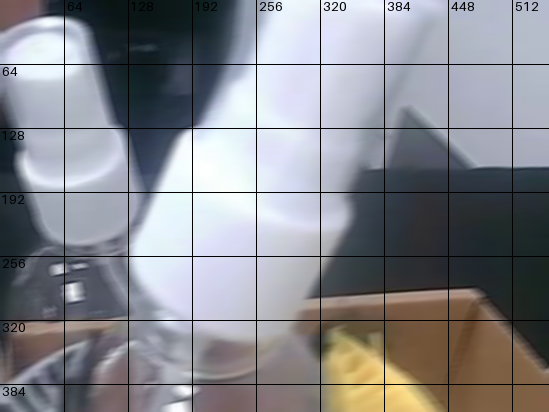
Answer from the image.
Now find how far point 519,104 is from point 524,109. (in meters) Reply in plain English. Measured point to point, point 524,109 and point 519,104 are 0.012 meters apart.
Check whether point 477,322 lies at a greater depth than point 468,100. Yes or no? no
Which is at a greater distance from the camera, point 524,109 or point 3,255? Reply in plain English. Of point 524,109 and point 3,255, the one farther from the camera is point 524,109.
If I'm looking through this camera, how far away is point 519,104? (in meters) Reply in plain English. From where the picture was taken, point 519,104 is about 1.115 meters away.
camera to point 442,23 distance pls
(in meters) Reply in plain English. In camera coordinates, point 442,23 has a depth of 1.309 meters.
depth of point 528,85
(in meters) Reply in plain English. In camera coordinates, point 528,85 has a depth of 1.095 meters.
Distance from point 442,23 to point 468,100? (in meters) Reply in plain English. A string stretched from point 468,100 to point 442,23 would measure 0.166 meters.
